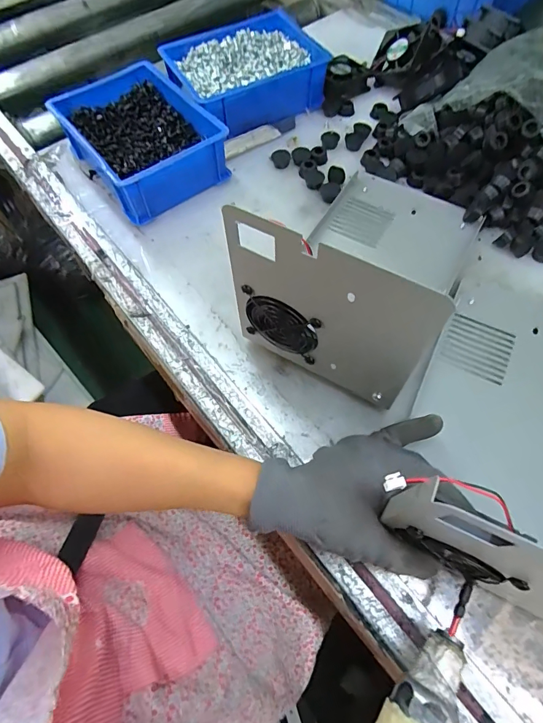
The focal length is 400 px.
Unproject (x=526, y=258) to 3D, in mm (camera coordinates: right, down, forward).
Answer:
(279, -113, 442)

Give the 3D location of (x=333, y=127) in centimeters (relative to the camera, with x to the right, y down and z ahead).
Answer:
(8.6, -32.5, 55.9)

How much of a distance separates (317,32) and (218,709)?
94.5cm

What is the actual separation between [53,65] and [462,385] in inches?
33.13

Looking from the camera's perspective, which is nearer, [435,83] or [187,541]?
[187,541]

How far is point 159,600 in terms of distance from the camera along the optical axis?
1.228 feet

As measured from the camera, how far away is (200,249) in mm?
473

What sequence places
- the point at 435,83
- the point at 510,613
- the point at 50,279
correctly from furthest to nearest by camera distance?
the point at 50,279, the point at 435,83, the point at 510,613

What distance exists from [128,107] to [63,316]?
101.4 cm

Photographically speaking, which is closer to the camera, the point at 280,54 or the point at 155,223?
the point at 155,223

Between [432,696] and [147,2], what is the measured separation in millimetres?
1172

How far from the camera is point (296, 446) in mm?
360

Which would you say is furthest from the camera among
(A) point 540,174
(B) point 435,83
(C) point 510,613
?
(B) point 435,83

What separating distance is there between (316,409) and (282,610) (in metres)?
0.222

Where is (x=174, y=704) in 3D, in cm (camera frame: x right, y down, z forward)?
(-7.6, 27.1, 31.9)

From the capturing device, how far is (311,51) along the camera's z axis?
0.557 meters

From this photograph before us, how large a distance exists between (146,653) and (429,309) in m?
0.352

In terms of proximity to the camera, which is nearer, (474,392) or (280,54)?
(474,392)

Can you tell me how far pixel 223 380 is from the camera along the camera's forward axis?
1.275ft

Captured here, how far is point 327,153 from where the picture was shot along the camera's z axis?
0.526 m

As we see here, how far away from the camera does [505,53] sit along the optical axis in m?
0.499

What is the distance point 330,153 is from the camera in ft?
1.749

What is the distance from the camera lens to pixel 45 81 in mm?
673
